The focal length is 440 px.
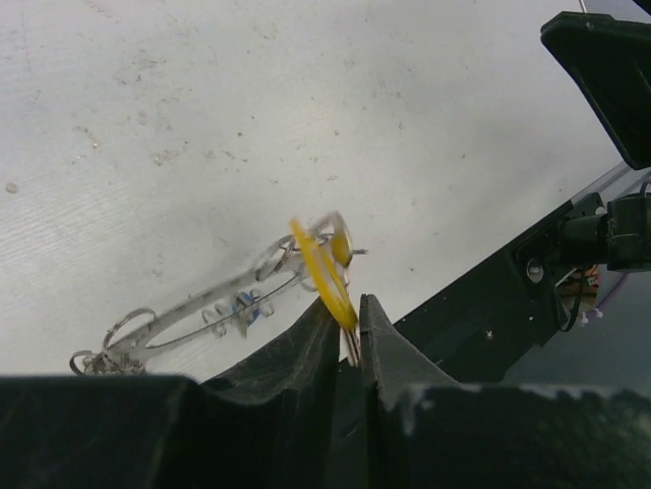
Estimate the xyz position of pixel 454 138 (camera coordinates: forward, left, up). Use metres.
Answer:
(0.495, -0.148, 0.122)

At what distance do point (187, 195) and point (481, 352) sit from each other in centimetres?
34.9

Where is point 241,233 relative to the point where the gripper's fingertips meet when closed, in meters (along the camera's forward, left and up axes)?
(0.234, 0.079, 0.028)

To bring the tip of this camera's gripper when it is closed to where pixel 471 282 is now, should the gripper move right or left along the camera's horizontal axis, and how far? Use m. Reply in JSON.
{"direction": "right", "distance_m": 0.158}

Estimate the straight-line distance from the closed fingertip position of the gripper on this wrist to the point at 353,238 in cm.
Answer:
28.1

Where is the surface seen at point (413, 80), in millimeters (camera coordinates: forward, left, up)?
(476, -97, 178)

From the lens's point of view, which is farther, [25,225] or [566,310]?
[566,310]

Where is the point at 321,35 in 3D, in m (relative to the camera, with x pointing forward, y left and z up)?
(0.432, 0.002, 0.204)

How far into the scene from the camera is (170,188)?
362mm

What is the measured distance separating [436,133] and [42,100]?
0.36 meters

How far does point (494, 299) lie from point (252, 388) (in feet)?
1.57

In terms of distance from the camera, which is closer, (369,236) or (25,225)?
(25,225)

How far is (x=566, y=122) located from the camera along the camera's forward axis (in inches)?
23.06

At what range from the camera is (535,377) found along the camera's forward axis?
0.52m

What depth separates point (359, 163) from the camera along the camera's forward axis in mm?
438

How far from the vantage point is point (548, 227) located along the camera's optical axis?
0.54 metres

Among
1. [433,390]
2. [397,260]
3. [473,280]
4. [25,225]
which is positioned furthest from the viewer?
[473,280]

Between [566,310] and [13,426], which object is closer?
[13,426]

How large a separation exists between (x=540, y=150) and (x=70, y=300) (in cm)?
54.3

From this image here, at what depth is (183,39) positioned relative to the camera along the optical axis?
0.38 meters

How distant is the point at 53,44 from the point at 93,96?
42 mm

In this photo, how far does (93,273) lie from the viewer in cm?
33.5

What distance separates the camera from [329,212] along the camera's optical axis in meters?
0.42

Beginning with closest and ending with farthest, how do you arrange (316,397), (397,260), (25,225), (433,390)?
(433,390), (316,397), (25,225), (397,260)

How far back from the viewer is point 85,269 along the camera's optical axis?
1.092 feet

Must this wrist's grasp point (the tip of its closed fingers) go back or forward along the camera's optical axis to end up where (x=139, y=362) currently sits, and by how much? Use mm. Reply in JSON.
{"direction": "forward", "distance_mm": 188}

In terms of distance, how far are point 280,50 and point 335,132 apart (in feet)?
0.29
